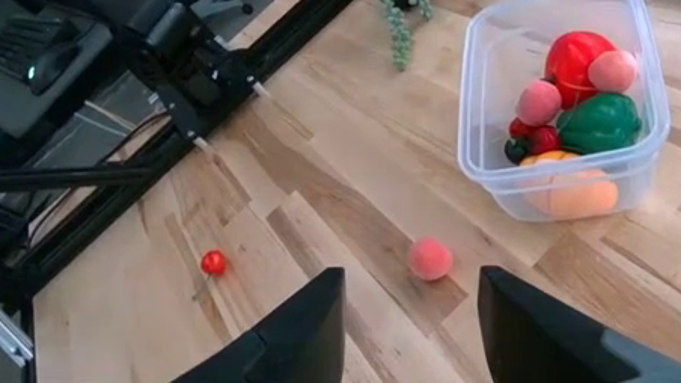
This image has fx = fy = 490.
Q1. Looking at this photo, what's the depth of the spot at pixel (x=546, y=24)?
A1. 39.2 cm

Q2. Does the camera see the spot at pixel (x=374, y=70) at a greater distance than the spot at pixel (x=635, y=159)? (yes/no)
A2. yes

Q3. What's the length of the vector from the spot at pixel (x=70, y=153) to the spot at pixel (x=546, y=24)?
A3. 299.6 cm

Q4. the depth at the spot at pixel (x=70, y=153)?
A4. 286.8 cm

